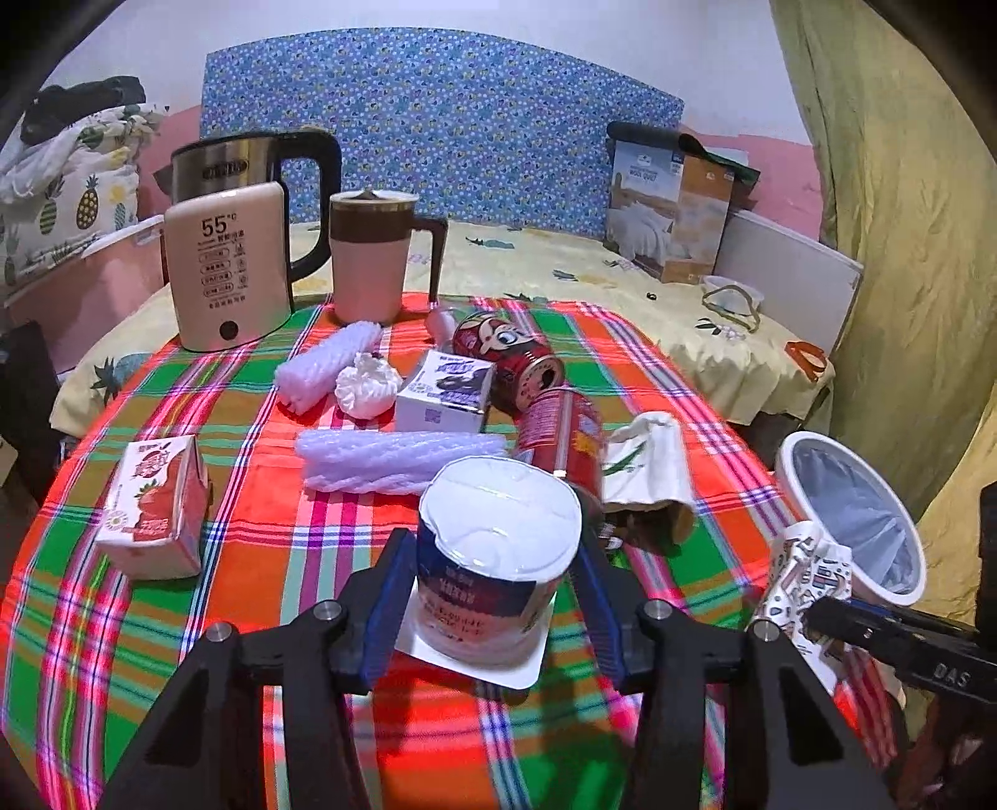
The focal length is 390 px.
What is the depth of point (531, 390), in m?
0.27
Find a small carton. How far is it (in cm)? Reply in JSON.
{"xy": [444, 395], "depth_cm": 21.7}
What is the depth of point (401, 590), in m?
0.10
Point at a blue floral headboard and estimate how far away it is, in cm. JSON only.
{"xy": [493, 128], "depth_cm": 105.6}
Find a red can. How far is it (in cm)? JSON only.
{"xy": [528, 367], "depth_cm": 26.0}
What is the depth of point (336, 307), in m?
0.36
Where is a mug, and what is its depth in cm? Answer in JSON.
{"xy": [372, 226], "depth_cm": 29.9}
